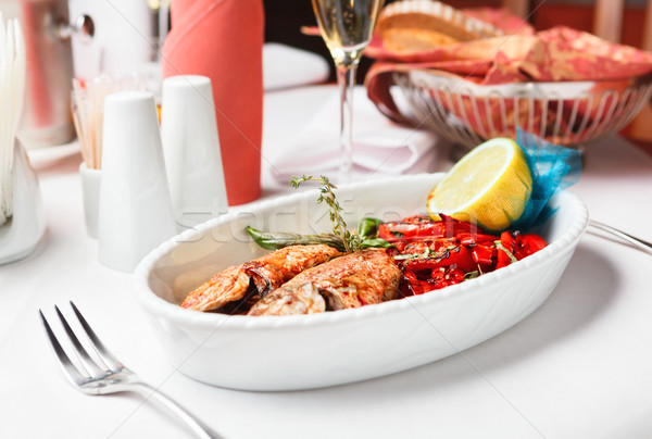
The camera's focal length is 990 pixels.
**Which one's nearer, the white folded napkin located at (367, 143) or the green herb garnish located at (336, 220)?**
The green herb garnish

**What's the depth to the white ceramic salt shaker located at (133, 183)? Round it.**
24 in

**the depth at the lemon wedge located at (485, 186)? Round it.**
23 in

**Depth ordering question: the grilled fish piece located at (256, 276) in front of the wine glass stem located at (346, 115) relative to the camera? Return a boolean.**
True

